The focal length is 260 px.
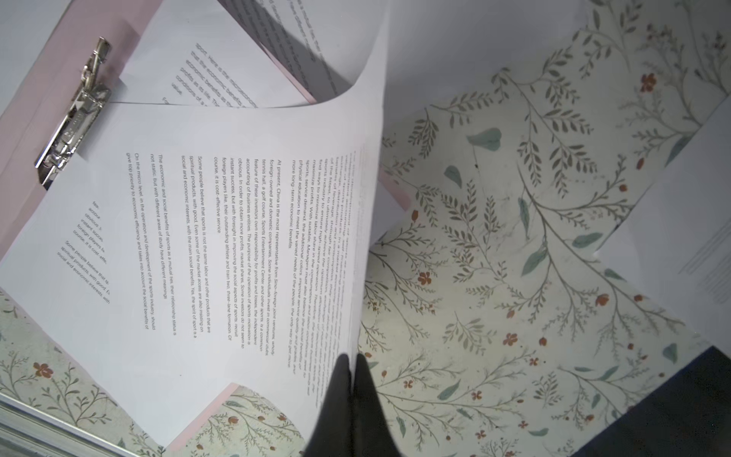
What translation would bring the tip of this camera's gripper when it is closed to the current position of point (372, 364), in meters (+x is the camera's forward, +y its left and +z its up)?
(0.192, -0.023, -0.098)

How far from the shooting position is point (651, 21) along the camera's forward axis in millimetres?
208

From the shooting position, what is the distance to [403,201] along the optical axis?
23.7 cm

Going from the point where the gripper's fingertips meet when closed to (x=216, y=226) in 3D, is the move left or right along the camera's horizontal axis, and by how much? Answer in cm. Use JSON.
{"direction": "left", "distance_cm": 10.6}

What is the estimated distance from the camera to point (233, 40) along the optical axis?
18.6 cm

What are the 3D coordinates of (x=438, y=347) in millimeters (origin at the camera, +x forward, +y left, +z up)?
(285, -95, -130)

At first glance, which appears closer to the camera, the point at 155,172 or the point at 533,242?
the point at 155,172

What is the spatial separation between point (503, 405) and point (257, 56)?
0.434 meters

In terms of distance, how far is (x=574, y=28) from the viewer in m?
0.206

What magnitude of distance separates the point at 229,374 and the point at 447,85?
0.989 feet

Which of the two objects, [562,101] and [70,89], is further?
[562,101]

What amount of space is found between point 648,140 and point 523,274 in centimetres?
15.6

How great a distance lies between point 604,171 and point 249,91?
0.321 meters

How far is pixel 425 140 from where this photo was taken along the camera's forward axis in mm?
223

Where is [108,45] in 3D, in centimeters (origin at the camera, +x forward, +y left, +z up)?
(18.1, 17.3, 11.8)

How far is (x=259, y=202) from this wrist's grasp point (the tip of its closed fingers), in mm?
140

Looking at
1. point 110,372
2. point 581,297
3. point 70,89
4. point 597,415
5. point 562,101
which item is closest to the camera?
point 70,89

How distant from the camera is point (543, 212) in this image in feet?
0.814

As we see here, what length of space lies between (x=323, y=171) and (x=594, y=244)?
0.283 m

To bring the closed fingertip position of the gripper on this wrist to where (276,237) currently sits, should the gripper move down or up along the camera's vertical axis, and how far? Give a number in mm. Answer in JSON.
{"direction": "up", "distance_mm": 40}

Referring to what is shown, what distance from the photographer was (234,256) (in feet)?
0.670

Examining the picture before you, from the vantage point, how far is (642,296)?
28.2cm

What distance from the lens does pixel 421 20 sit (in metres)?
0.198

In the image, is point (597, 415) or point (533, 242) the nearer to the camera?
point (533, 242)

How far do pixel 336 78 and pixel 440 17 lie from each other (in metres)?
0.092

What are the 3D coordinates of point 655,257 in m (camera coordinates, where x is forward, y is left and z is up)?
(0.268, -0.317, -0.034)

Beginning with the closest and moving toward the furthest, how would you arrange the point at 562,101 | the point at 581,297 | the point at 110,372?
the point at 562,101 < the point at 110,372 < the point at 581,297
